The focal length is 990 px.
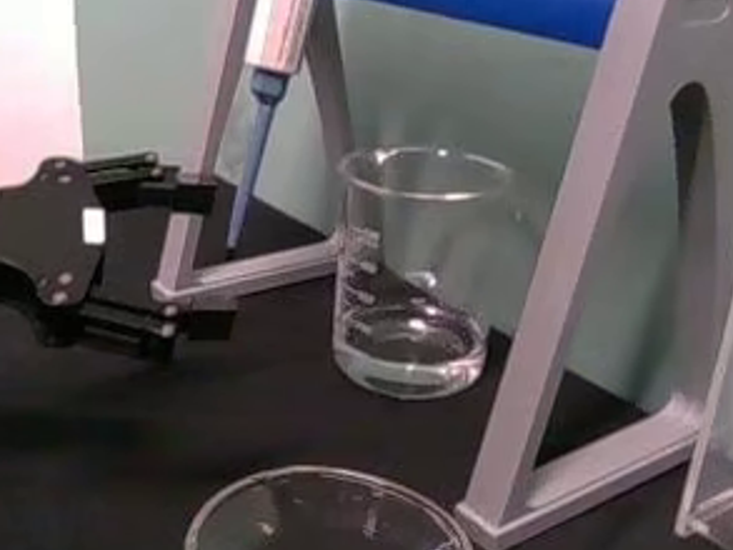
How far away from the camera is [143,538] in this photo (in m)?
0.40

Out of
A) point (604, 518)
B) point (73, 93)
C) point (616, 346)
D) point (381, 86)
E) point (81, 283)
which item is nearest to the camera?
point (81, 283)

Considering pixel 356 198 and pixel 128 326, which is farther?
pixel 356 198

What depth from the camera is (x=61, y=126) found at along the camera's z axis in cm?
109.0

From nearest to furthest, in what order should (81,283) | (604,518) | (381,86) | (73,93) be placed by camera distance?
(81,283)
(604,518)
(381,86)
(73,93)

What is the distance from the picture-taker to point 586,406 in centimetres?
54.1

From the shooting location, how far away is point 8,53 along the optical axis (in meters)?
1.02

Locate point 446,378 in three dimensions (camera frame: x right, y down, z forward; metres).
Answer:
(0.042, 0.056, 0.535)

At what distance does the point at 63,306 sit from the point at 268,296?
291mm

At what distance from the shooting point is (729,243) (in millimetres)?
451

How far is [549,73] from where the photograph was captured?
0.56 metres

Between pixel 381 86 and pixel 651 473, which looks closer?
pixel 651 473

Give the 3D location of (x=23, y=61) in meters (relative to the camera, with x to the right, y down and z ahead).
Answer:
(-0.369, -0.231, 1.038)

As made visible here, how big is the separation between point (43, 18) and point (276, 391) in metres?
0.68

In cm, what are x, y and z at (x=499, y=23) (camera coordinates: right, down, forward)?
(5.6, -10.7, 43.1)

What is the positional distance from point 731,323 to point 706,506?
0.09m

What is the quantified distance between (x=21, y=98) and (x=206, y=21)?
32.7 centimetres

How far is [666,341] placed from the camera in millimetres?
526

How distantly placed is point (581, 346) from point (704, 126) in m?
0.19

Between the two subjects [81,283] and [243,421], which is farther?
[243,421]

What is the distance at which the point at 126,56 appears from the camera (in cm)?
96.9

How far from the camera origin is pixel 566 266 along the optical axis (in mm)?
392

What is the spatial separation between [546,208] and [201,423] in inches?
9.21
